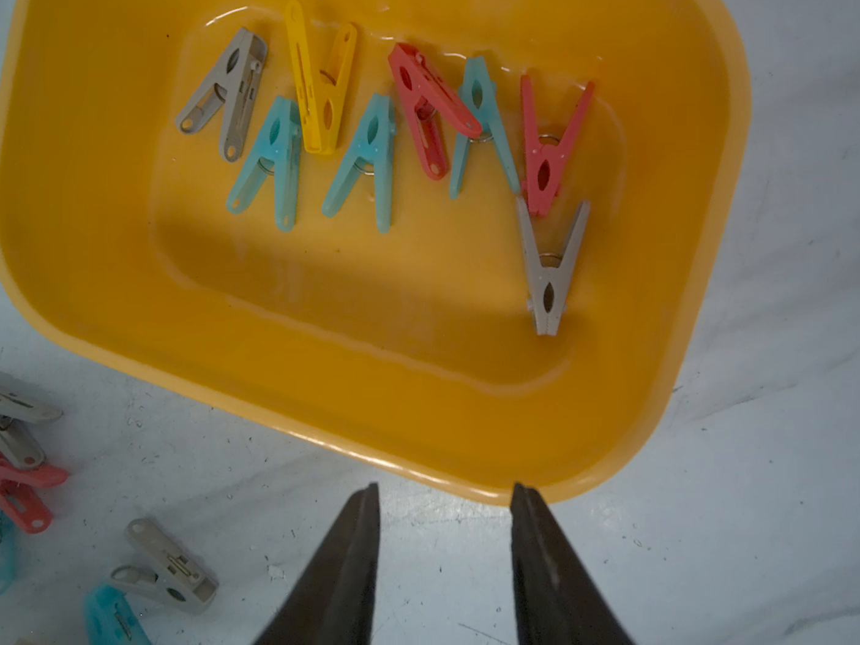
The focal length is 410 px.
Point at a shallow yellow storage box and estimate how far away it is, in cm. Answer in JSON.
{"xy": [82, 305], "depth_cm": 17.5}
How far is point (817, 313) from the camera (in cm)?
17.3
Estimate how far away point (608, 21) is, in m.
0.143
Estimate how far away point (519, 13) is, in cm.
15.7
